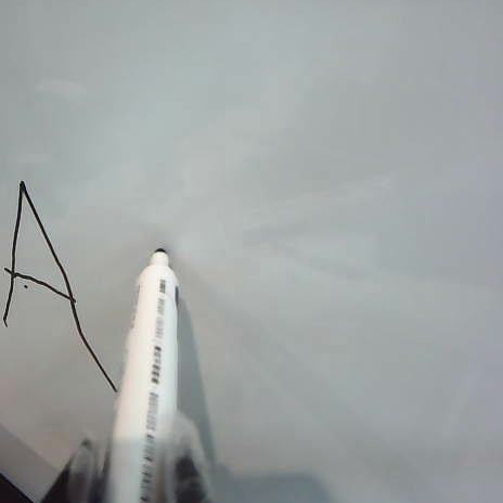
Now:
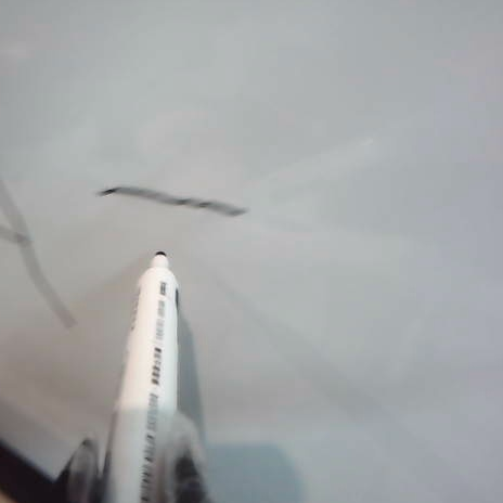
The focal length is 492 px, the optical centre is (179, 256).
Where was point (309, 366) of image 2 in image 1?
[407, 473]
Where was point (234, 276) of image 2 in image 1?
[315, 359]
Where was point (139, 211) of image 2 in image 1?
[201, 277]
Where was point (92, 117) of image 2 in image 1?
[153, 172]
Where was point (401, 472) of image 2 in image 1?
out of view
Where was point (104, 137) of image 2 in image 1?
[166, 194]
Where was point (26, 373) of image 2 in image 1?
[63, 433]
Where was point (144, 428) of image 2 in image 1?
moved
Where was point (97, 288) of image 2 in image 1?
hidden
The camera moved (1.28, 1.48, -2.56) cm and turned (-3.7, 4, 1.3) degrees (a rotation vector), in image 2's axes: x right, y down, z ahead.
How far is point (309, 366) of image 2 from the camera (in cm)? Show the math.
Match in image 1: (407, 473)
Lens distortion: small
Without the rotation = (407, 473) rotated by (3.7, -4, -1.3) degrees = (366, 426)
Shift in y = 426 - 366 = 60 px
Pixels from centre = 426 - 256 = 170 px
Depth = (focal length * move down - pixels from centre * move ahead) / shift = (492 * 1.48 - 170 * (-2.56)) / 60 = (728.16 - (-435.2)) / 60 = 1163.36 / 60 = 19.4 cm
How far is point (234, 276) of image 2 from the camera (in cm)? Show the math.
Match in image 1: (315, 359)
Lens distortion: small
Without the rotation = (315, 359) rotated by (3.7, -4, -1.3) degrees = (279, 322)
Shift in y = 322 - 276 = 46 px
Pixels from centre = 322 - 256 = 66 px
Depth = (focal length * move down - pixels from centre * move ahead) / shift = (492 * 1.48 - 66 * (-2.56)) / 46 = (728.16 - (-168.96)) / 46 = 897.12 / 46 = 19.5 cm
